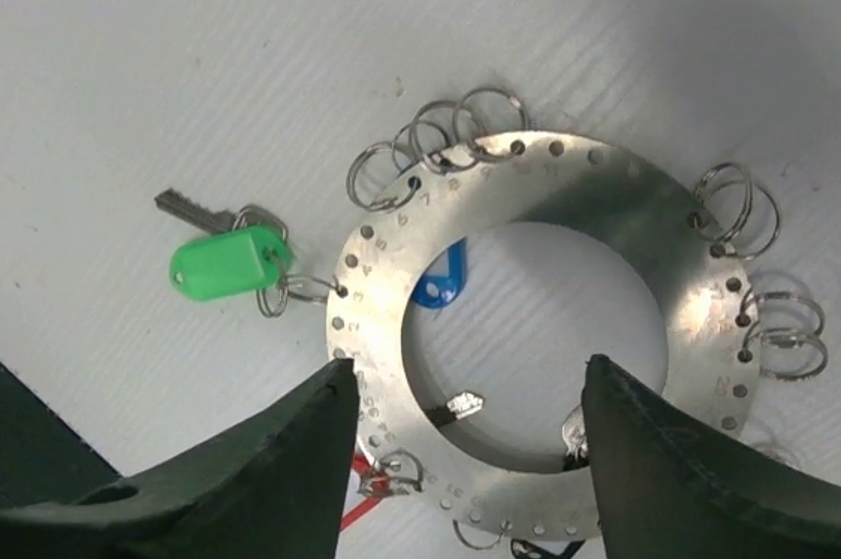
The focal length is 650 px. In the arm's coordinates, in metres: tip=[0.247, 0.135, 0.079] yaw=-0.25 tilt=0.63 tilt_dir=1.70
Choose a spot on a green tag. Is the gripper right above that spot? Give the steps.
Green tag: at (229, 263)
Spot straight below the gripper: (523, 292)
Error right in the image ≈ -0.104 m
Error up in the image ≈ 0.004 m
Image right, in the arm's axes = (cos(yaw), sin(yaw)) = (cos(-0.25), sin(-0.25)) = (0.969, -0.247)
Image up, in the arm's axes = (-sin(yaw), cos(yaw)) = (0.247, 0.969)
Move = error right × image right + error up × image up = -0.104 × (0.969, -0.247) + 0.004 × (0.247, 0.969) = (-0.100, 0.030) m
Target = tip + move = (0.247, 0.135) + (-0.100, 0.030) = (0.147, 0.165) m
Distance to move = √((-0.100)² + 0.030²) = 0.104 m
Lined up (within 0.02 m)? 0.104 ≥ 0.02, so no
